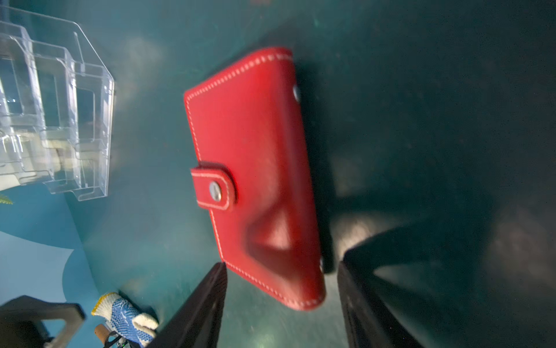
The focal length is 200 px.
Is the wallet at (252, 178) higher or lower than the gripper's aim point in the wrist camera, and by what distance? Answer: up 4.3 cm
How far ahead along the tool axis is the wallet at (252, 178) from the TCP? Answer: about 1.6 cm
Relative to the gripper, how far over to the left or right is the wallet at (252, 178)? Answer: left 1.7 cm
